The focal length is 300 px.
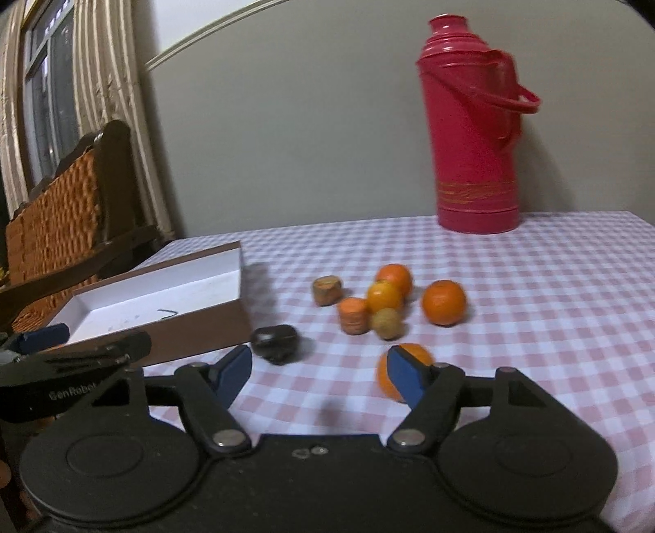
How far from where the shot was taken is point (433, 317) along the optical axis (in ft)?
0.80

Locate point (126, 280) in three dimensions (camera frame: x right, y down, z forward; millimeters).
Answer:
(-312, 4, 421)

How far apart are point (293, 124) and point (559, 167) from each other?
22.12 inches

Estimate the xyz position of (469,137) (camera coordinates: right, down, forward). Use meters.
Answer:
(0.217, -0.203, 0.372)

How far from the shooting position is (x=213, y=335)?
0.27 m

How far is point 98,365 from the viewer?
0.12 meters

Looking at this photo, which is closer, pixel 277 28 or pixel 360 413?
pixel 360 413

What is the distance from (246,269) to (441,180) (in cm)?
34.3

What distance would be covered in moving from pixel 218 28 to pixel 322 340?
759 mm

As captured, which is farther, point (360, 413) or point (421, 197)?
point (421, 197)

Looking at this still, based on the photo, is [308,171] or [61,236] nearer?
[308,171]

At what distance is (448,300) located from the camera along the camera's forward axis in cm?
23.5

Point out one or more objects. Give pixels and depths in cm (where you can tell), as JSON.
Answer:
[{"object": "pink checked tablecloth", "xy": [532, 308], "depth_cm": 23.6}, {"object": "dark fruit", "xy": [276, 342], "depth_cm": 23.5}, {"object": "red flask", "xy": [470, 143], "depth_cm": 37.6}, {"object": "orange", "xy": [385, 380]}]

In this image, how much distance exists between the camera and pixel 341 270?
398mm

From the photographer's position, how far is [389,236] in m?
0.49

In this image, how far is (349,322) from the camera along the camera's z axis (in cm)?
26.0

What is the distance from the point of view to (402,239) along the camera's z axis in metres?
0.47

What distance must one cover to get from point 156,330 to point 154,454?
0.789 ft
